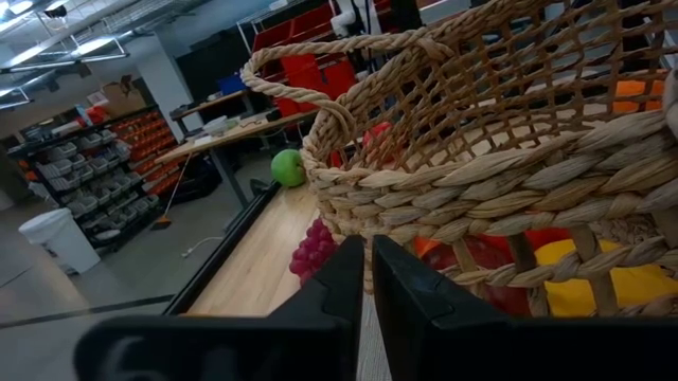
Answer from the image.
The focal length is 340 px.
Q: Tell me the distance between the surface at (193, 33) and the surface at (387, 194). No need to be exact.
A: 5451mm.
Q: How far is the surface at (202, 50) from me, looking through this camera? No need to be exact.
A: 4679mm.
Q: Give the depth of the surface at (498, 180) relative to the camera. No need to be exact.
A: 111mm.
